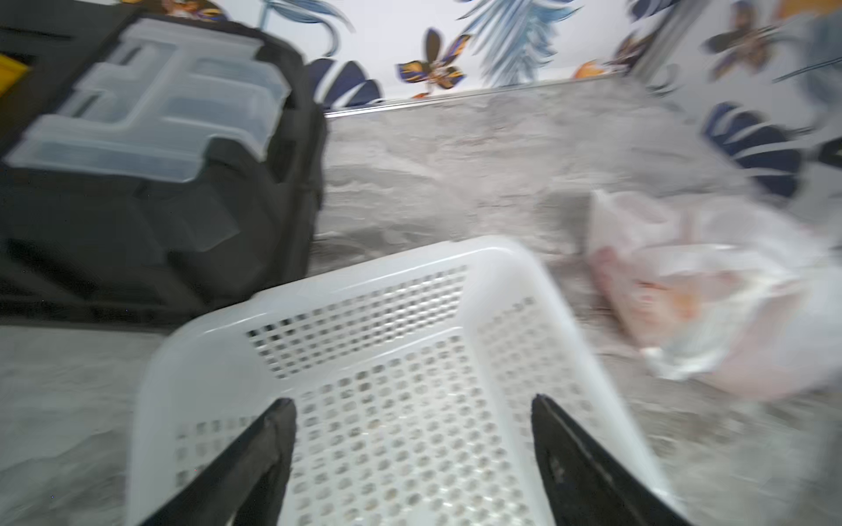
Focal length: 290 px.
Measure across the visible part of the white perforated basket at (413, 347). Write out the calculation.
Actual size ≈ 27.8 cm
Edges: (144, 381), (609, 381)
Size in the image = 609 − 144 = 465 px
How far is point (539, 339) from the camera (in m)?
0.224
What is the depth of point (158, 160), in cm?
15.1
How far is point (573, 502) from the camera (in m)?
0.076
